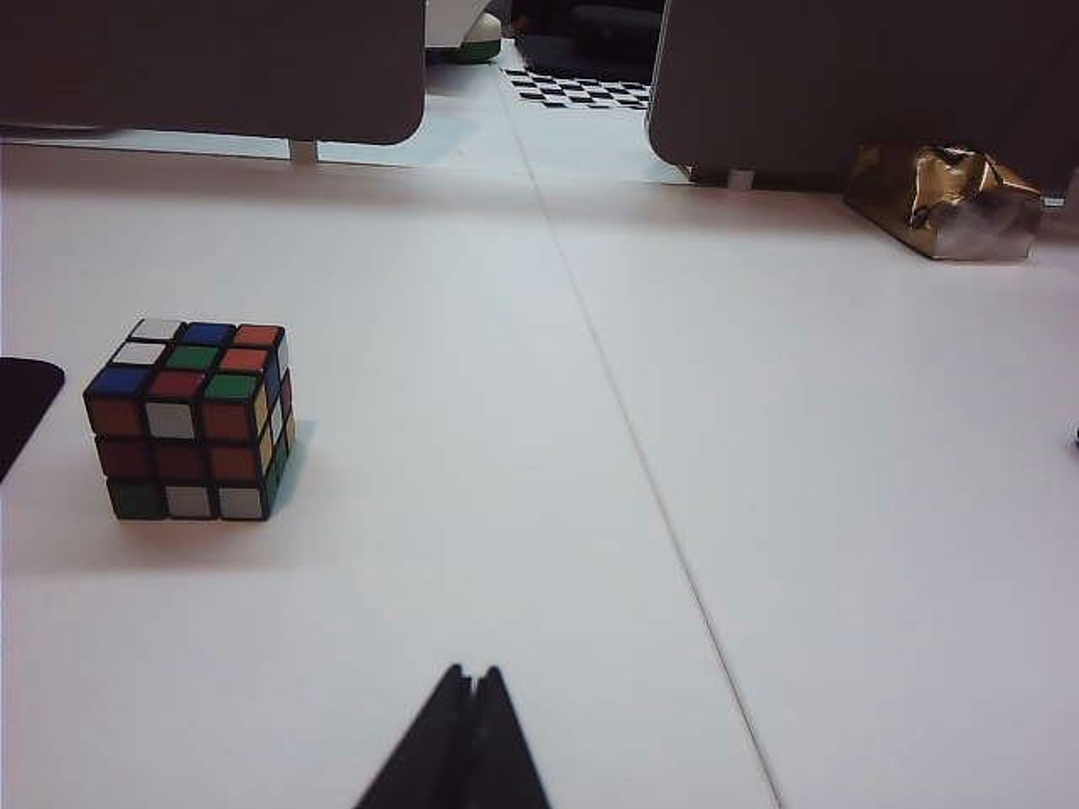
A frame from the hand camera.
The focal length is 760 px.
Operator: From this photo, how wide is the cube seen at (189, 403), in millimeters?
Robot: around 77 mm
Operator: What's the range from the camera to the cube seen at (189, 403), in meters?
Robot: around 0.271 m
